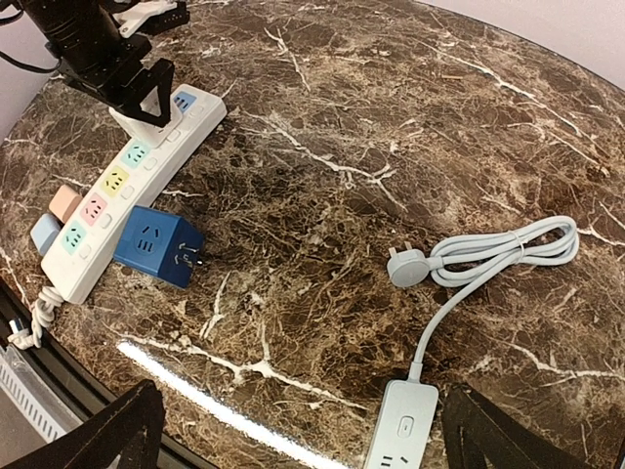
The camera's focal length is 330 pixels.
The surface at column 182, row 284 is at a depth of 317 millimetres.
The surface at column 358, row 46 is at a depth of 420 millimetres.
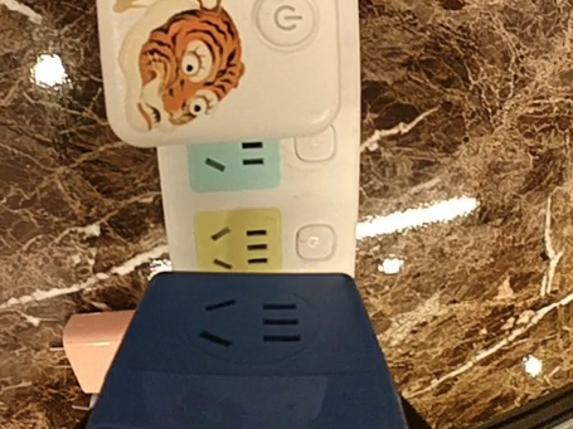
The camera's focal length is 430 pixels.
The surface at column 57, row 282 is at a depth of 200 millimetres.
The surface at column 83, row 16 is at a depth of 157 millimetres.
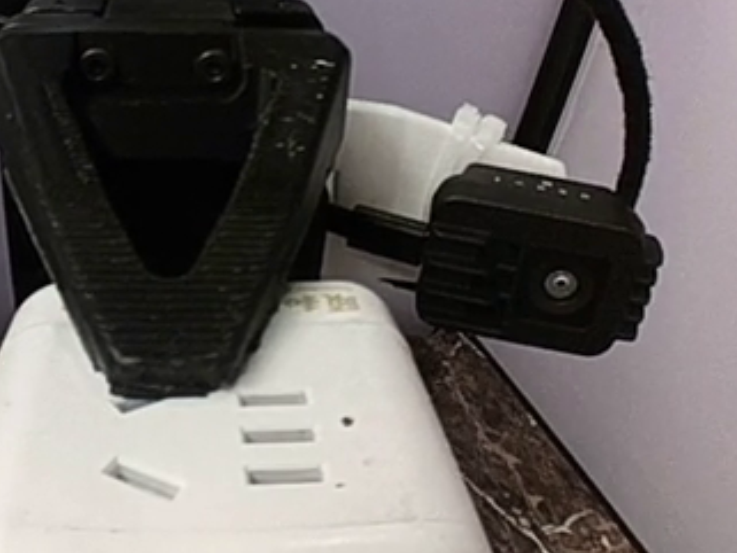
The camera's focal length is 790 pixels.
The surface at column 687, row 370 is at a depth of 703 millimetres.
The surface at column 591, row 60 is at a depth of 808 millimetres.
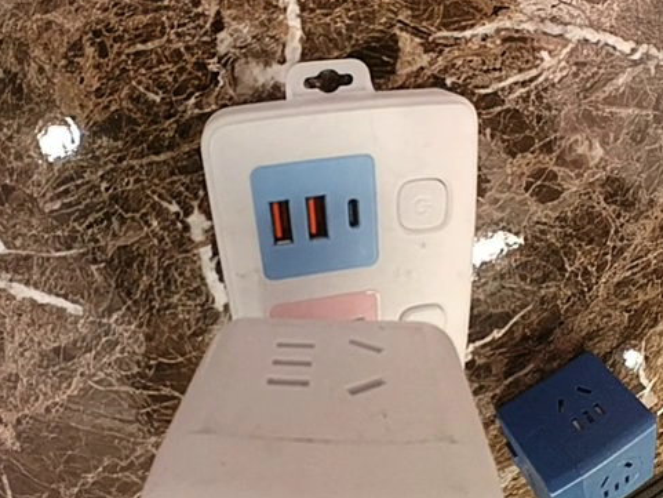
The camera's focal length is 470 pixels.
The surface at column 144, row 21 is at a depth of 127 millimetres.
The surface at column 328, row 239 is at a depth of 134 millimetres.
